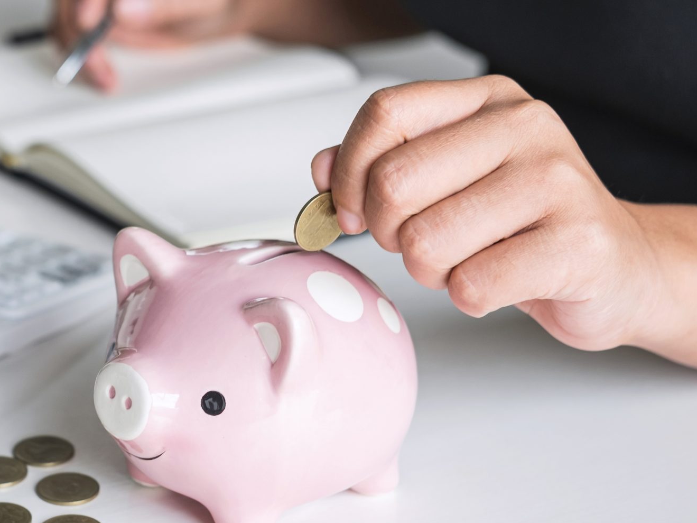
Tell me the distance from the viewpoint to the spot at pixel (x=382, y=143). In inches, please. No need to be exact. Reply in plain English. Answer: The spot at pixel (x=382, y=143) has a depth from the camera of 24 inches.
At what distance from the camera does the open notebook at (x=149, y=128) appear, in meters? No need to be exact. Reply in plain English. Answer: The depth of the open notebook at (x=149, y=128) is 0.83 meters.
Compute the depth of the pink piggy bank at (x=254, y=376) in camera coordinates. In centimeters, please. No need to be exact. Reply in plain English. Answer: The camera is separated from the pink piggy bank at (x=254, y=376) by 60 centimeters.
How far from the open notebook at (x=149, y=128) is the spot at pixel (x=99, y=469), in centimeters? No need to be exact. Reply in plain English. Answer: Straight-line distance, the spot at pixel (x=99, y=469) to the open notebook at (x=149, y=128): 22 centimeters.
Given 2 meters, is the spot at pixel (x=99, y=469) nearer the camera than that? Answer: yes
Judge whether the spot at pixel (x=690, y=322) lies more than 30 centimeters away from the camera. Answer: yes
